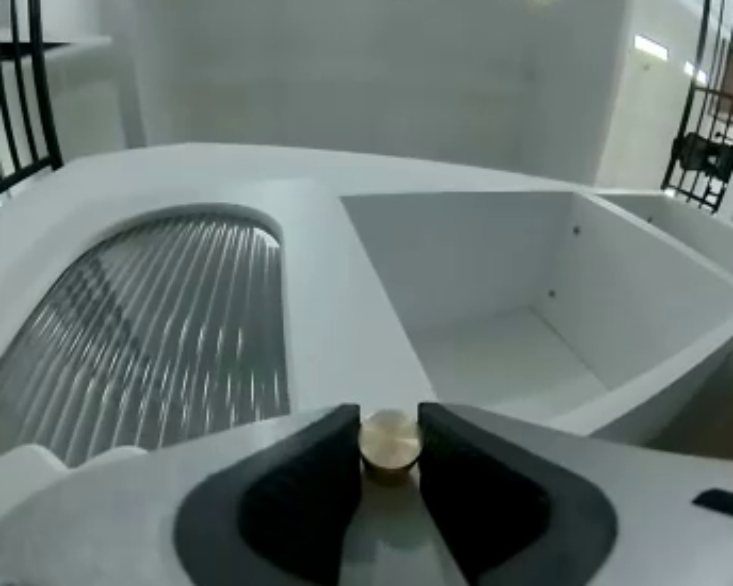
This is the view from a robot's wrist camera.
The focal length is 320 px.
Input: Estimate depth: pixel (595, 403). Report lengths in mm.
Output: I'd say 145 mm.
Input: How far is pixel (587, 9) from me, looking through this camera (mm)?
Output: It's roughly 3009 mm from the lens.
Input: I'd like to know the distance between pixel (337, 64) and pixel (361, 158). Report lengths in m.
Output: Just about 3.284 m.
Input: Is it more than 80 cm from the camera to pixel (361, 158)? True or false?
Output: True.
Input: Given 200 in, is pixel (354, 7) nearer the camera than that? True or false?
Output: True.
